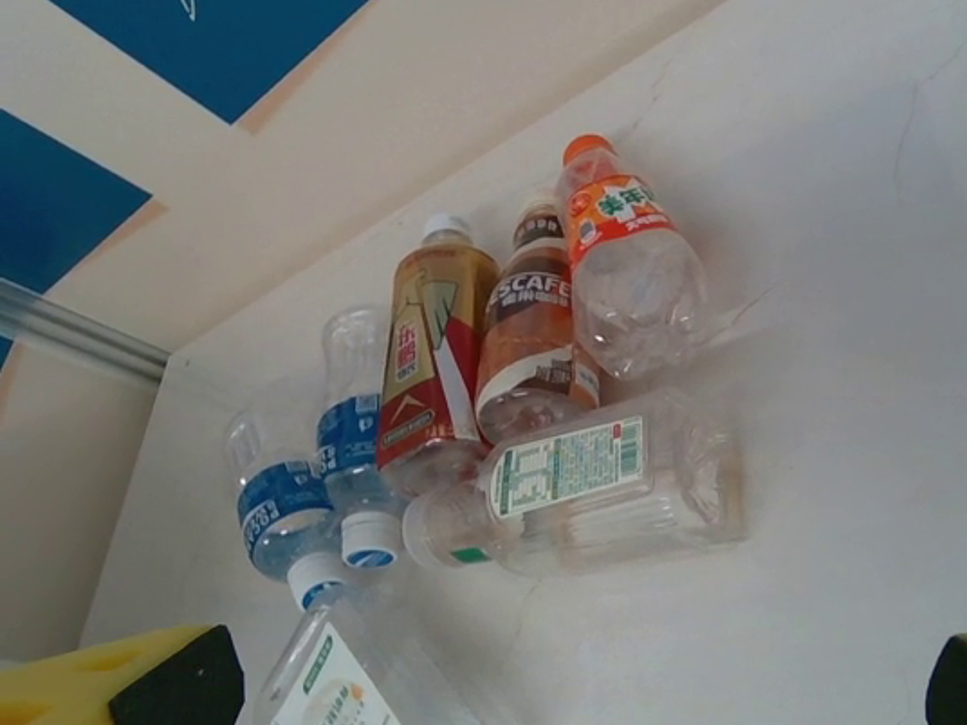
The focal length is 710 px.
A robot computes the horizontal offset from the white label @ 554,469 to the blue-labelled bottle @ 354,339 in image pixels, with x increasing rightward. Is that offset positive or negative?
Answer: Negative
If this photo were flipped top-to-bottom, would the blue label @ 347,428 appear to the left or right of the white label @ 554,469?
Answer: Left
